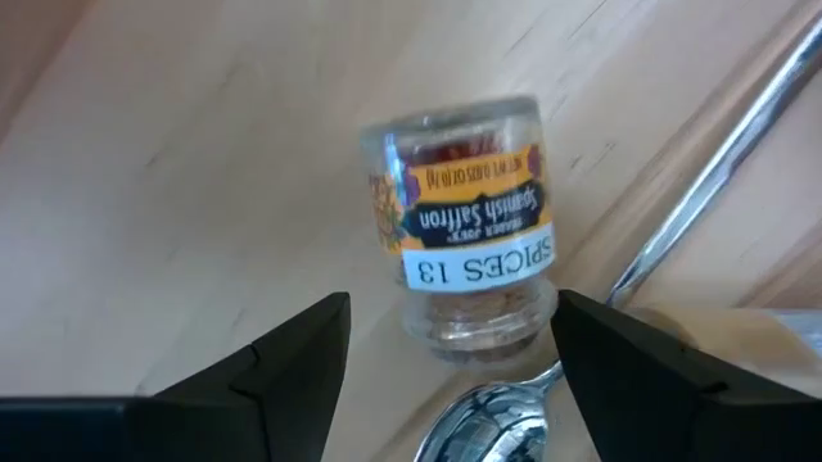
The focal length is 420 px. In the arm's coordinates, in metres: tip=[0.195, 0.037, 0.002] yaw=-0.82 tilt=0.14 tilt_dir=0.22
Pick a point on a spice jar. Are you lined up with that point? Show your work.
Spice jar: at (464, 238)
Where the gripper would land: (453, 307)
Error right in the image ≈ -0.001 m
Error up in the image ≈ 0.023 m
Image right, in the arm's axes = (cos(yaw), sin(yaw)) = (cos(-0.82), sin(-0.82)) = (0.682, -0.731)
Image up, in the arm's axes = (-sin(yaw), cos(yaw)) = (0.731, 0.682)
Move = error right * image right + error up * image up = -0.001 * (0.682, -0.731) + 0.023 * (0.731, 0.682) = (0.016, 0.016) m
Goal = tip + move = (0.195, 0.037) + (0.016, 0.016) = (0.211, 0.053) m
Distance to move = sqrt(0.016^2 + 0.016^2) = 0.023 m
Lined up (within 0.02 m)? 0.023 >= 0.02, so no
